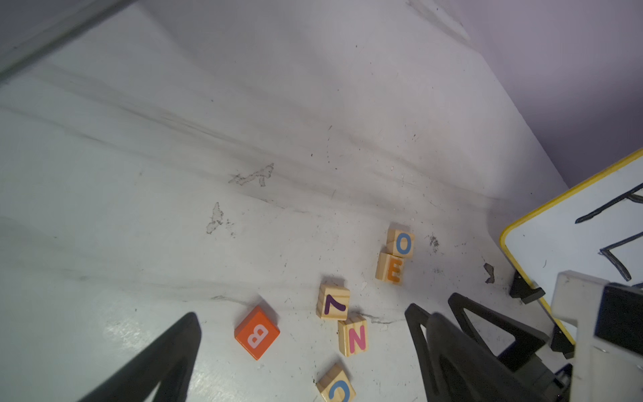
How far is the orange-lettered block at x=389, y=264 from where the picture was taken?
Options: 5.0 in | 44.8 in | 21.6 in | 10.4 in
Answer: 10.4 in
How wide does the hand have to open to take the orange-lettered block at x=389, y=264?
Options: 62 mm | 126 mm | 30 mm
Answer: 30 mm
